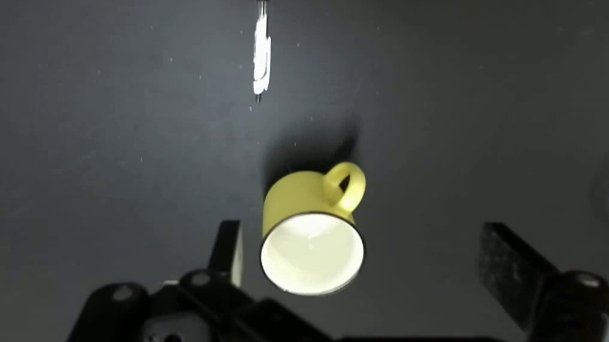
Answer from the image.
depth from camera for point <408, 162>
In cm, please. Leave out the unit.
45.6
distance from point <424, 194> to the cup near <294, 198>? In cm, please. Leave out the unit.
16.1
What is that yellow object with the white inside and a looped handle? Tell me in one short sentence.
It is a mug lying on its side.
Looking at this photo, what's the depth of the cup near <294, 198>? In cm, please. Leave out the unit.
39.4
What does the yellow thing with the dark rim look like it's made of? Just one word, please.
Metal
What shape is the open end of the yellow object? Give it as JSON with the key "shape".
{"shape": "round"}
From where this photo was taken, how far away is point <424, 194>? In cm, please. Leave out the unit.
47.8
